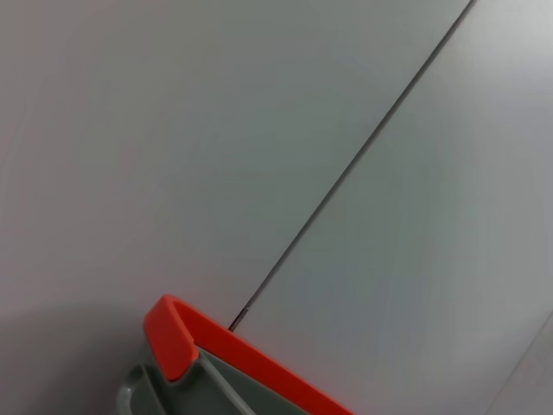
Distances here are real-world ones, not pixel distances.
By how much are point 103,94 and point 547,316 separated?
623mm

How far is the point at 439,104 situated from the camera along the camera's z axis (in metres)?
0.557

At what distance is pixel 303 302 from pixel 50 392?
0.237 meters

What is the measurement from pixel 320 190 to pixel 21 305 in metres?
0.277

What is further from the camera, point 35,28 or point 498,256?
point 498,256

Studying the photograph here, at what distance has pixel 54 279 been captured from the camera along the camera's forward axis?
41.4 centimetres

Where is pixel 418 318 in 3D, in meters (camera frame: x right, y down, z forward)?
(0.167, 0.122, 0.600)

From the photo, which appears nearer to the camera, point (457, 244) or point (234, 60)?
point (234, 60)

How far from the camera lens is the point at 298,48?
1.552 feet

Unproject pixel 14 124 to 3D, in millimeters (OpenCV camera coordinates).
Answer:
(-185, -63, 383)

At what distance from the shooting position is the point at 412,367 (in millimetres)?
609

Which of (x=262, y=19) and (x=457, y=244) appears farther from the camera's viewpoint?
(x=457, y=244)

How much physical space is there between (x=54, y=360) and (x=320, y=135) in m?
0.300

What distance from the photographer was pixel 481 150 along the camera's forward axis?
59.6 cm

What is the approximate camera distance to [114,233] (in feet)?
1.405

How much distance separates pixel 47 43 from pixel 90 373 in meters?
0.262

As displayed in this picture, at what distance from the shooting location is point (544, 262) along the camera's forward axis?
0.682 m

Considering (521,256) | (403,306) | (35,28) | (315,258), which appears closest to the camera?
(35,28)

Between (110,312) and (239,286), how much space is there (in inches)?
4.57

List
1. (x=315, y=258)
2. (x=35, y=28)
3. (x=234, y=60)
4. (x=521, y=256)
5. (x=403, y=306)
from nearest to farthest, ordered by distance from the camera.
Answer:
(x=35, y=28)
(x=234, y=60)
(x=315, y=258)
(x=403, y=306)
(x=521, y=256)

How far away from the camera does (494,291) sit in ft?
2.131

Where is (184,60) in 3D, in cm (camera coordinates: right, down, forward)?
(-7.0, -12.2, 43.0)

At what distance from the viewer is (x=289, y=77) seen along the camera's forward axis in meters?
0.474
